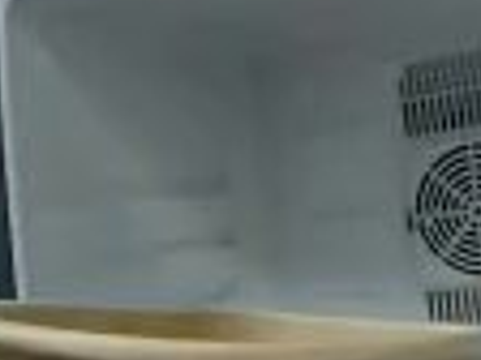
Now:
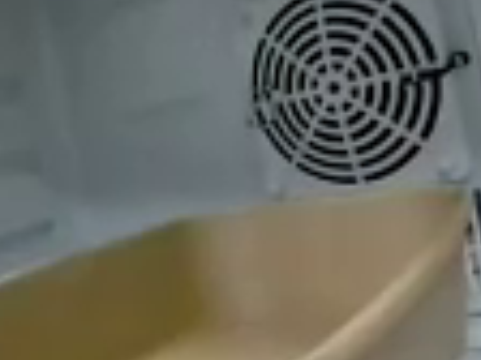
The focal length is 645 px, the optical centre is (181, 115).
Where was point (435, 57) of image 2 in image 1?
out of view
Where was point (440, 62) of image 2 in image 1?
out of view
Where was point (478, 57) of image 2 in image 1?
out of view
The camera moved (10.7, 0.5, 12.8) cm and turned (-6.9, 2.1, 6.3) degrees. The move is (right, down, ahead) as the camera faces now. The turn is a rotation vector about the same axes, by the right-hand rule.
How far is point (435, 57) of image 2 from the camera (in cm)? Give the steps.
In image 1: out of view, so can't triangulate
Depth by eye ~ 23.6 cm
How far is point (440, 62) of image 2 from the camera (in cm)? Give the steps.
In image 1: out of view, so can't triangulate
Depth by eye ~ 23.6 cm
